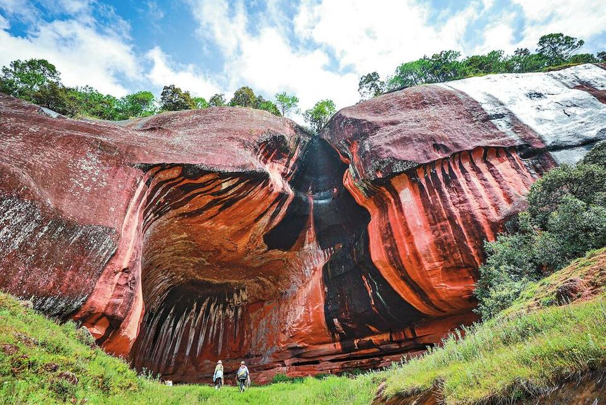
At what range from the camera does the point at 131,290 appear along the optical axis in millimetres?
6965

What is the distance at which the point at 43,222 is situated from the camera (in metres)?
5.79

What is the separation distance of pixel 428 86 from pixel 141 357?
2151 cm

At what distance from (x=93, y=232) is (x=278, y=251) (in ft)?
29.1

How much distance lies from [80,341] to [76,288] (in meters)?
1.26

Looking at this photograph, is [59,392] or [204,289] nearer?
[59,392]

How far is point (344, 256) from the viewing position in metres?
13.6

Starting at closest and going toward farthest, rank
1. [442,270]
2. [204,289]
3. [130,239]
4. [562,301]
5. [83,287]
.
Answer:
1. [562,301]
2. [83,287]
3. [130,239]
4. [442,270]
5. [204,289]

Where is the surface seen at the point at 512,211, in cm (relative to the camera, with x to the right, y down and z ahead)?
(776, 35, 987)

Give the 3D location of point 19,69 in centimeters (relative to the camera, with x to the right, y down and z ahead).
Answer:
(-2910, -1366, 2730)

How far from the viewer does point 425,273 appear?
10.4 m

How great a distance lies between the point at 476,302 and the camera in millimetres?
9789

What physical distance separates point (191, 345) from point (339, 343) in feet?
26.2

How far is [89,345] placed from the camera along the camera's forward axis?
537cm

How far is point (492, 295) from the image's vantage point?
8016 millimetres

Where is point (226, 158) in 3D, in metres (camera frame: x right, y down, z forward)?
(-3.08, -1.75, 10.69)

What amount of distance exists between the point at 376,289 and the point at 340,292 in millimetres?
1805

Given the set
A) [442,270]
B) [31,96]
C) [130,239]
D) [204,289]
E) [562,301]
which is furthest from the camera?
[31,96]

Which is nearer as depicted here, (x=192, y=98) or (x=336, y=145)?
(x=336, y=145)

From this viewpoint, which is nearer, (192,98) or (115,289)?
(115,289)

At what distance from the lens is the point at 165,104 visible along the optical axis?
26281 millimetres

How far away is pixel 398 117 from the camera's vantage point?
46.3 feet

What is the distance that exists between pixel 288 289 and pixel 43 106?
2394 cm
